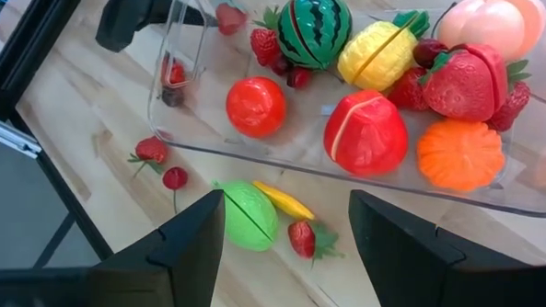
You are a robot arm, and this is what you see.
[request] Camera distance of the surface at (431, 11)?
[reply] Looks like 256 millimetres.
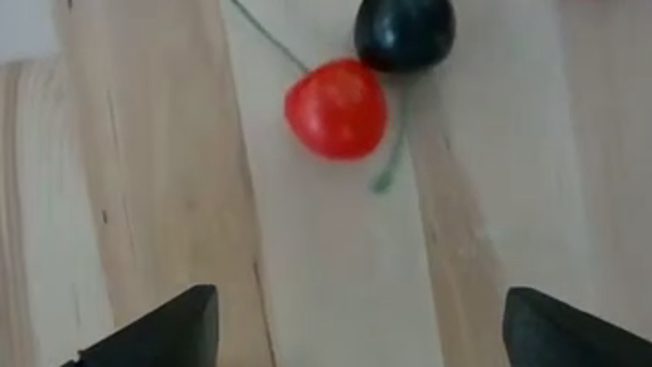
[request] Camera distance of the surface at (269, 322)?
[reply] Looks like 162 millimetres.
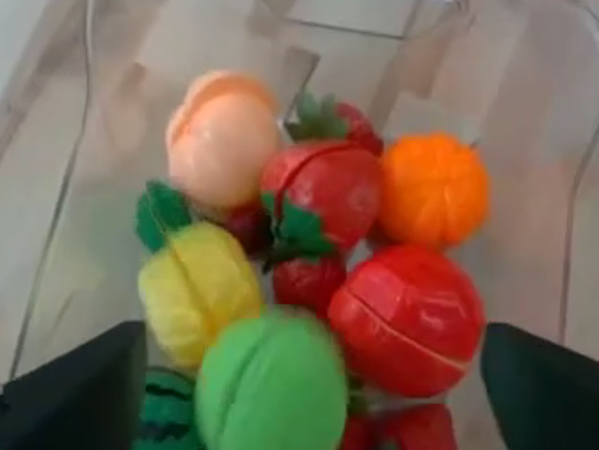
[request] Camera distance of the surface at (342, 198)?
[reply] Looks like 223 millimetres.
